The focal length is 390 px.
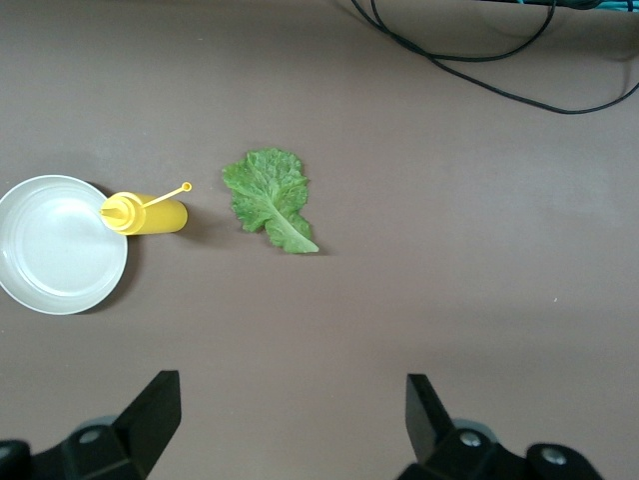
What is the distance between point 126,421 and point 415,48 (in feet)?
1.889

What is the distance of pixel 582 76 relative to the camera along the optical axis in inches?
21.66

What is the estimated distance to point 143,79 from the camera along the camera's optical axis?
1.810 feet

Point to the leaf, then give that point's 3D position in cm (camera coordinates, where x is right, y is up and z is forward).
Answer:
(269, 198), at (-7.4, 6.0, 54.1)

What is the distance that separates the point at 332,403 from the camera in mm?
575

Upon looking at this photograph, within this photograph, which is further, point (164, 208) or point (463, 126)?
point (463, 126)

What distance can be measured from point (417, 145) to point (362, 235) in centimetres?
15.2

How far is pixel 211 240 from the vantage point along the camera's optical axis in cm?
56.5

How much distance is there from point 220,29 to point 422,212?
1.284 ft

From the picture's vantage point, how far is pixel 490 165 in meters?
0.557

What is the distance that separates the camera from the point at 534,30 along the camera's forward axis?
54.7 cm

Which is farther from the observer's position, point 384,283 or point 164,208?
point 384,283

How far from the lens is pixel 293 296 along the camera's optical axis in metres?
0.568

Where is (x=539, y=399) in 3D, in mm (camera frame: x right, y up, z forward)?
(326, -236, 574)

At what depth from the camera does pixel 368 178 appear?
55.9cm

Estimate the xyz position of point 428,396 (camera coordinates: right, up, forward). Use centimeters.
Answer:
(3.5, -5.1, 12.7)
